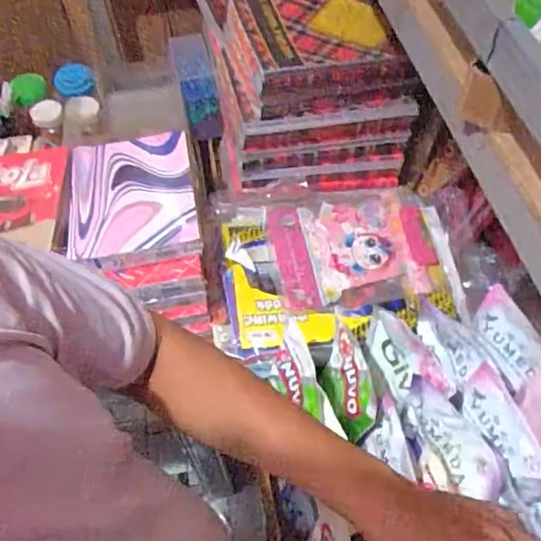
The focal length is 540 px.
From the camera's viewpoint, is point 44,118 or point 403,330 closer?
point 403,330

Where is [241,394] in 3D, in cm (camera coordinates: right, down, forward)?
(-2.5, 10.6, 46.1)

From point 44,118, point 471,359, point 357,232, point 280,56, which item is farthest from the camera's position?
point 44,118

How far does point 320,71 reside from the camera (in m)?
0.674

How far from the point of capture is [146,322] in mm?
464

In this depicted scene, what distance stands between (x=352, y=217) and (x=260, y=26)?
28.9cm

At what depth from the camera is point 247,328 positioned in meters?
0.705

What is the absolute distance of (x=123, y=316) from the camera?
1.435ft

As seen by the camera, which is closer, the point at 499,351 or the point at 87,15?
the point at 499,351

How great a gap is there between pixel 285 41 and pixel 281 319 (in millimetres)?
362

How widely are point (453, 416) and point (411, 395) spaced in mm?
67

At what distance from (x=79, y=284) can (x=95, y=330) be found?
0.122ft

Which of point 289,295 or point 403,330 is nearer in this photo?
point 403,330

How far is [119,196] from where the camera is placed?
2.337ft

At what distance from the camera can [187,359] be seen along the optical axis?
47.2 centimetres

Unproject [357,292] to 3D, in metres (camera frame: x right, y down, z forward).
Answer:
(0.118, 0.030, 0.731)

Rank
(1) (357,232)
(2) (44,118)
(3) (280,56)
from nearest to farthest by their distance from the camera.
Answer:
(3) (280,56), (1) (357,232), (2) (44,118)

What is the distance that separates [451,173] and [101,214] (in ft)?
1.630

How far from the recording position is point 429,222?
77.6 cm

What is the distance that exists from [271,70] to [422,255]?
32.4 cm

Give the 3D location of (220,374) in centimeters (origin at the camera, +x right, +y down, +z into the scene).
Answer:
(-4.3, 9.1, 46.8)

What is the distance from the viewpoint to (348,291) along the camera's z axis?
0.733 m

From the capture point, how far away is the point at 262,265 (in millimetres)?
749
